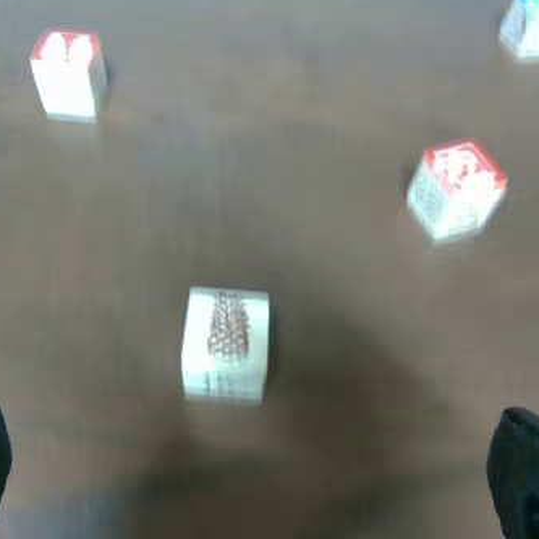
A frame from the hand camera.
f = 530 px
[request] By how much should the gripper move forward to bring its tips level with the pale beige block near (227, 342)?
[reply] 8.5 centimetres.
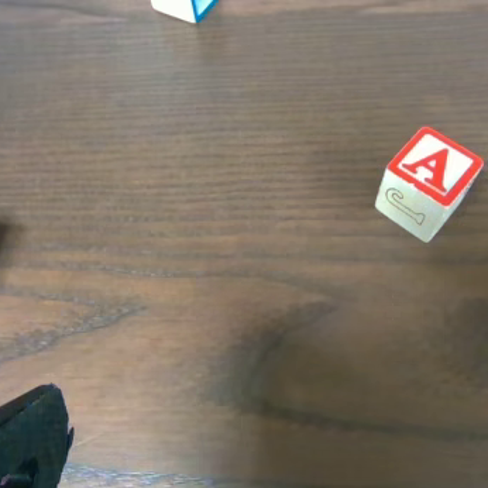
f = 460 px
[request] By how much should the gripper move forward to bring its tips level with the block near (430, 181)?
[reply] 10.3 centimetres.
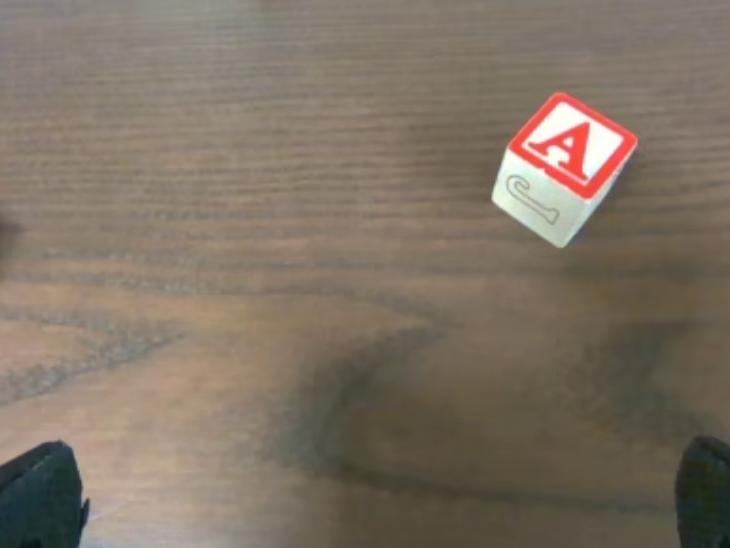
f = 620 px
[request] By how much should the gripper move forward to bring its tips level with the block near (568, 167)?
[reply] 10.3 centimetres.
